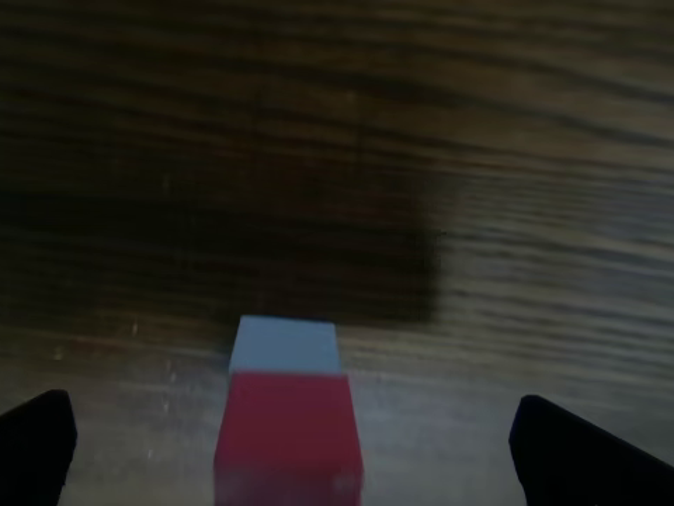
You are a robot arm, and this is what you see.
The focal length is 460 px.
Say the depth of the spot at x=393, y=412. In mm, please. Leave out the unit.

137

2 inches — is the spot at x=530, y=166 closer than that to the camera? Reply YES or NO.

NO.

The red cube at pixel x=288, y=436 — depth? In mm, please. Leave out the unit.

82

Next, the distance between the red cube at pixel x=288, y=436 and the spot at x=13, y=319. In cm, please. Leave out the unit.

9.0

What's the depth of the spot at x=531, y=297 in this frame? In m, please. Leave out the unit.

0.129

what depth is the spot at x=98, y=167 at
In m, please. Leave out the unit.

0.108

